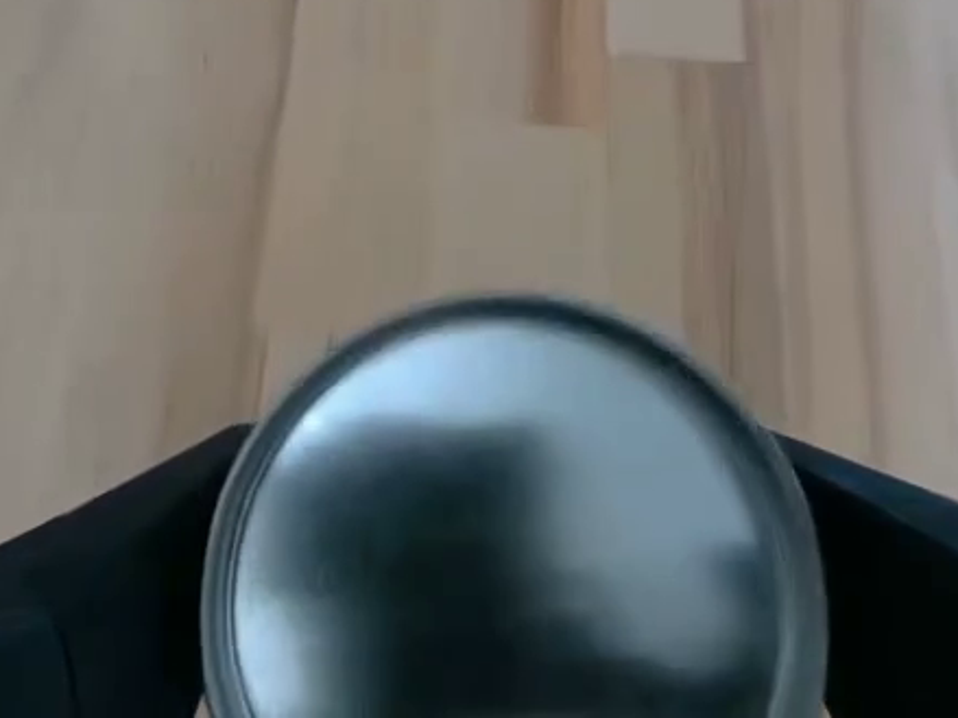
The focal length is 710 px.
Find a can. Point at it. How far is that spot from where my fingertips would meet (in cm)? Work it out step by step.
Where the fingertips would meet: at (507, 450), depth ~ 10.9 cm
Can: at (513, 540), depth ~ 7.9 cm
Forward = object depth - fingertip depth = 7.9 - 10.9 = -3.0 cm
Right of the fingertips ~ -0.2 cm
Down from the fingertips ~ 0.5 cm
Distance = sqrt(forward**2 + right**2 + down**2) = sqrt((-3.0)**2 + (-0.2)**2 + 0.5**2) = 3.0 cm
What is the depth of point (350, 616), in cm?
7.6
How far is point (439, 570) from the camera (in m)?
0.077
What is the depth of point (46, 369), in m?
0.181
